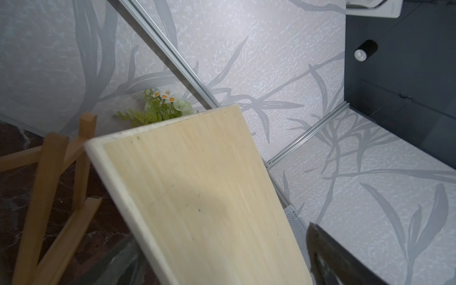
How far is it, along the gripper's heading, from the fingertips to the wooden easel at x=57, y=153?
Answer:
9.4 cm.
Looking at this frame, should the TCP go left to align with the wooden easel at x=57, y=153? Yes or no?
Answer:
Yes.
